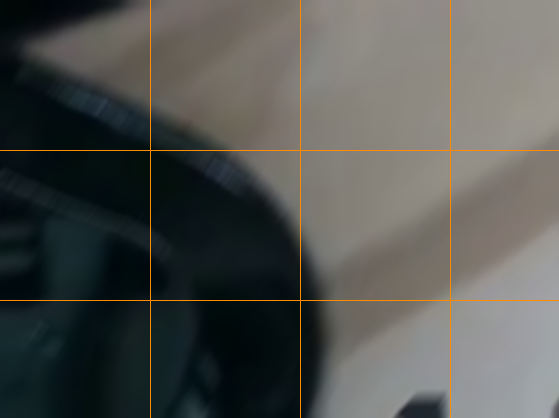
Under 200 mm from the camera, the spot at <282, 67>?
Yes.
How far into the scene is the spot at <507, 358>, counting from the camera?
I'd say 169 mm.
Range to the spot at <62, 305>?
About 135 mm from the camera.
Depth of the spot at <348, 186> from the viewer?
Roughly 155 mm from the viewpoint.
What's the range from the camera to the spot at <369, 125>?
Its depth is about 153 mm.
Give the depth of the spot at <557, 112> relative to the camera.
Somewhere near 156 mm.
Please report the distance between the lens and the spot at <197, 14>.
145 mm or so.
